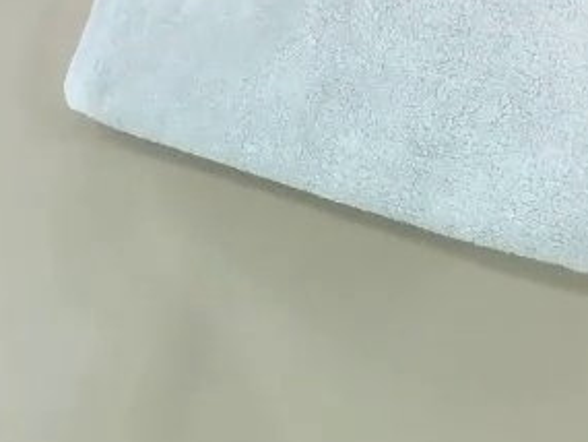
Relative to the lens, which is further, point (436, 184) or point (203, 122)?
point (203, 122)

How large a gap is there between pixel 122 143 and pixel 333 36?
0.16 m

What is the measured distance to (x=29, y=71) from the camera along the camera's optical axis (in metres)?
0.52

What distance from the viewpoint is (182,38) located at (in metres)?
0.41

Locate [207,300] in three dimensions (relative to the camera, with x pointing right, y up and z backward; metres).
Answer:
(-0.048, -0.043, -0.408)

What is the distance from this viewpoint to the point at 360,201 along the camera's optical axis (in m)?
0.34

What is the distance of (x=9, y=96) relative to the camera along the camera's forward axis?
53.3cm

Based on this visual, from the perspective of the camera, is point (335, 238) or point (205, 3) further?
point (205, 3)

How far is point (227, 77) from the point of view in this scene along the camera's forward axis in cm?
39.2

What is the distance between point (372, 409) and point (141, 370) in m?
0.17

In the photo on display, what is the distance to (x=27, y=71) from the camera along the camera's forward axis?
1.697 ft

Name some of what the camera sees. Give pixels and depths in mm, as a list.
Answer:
- cream-white towel [397, 40]: 335 mm

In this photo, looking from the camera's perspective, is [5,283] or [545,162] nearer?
[545,162]

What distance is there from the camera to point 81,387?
1.589 feet

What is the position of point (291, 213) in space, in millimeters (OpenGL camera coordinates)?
(-1, 4, -374)

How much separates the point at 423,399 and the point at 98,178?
0.832 ft

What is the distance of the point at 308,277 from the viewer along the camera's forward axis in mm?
367

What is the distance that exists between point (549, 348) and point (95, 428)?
1.027 ft
